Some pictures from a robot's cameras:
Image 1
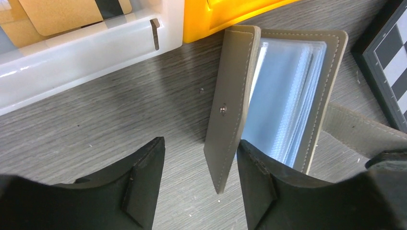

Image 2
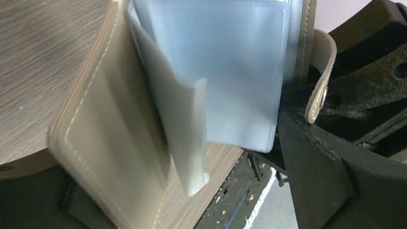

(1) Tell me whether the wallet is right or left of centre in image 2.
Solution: Left.
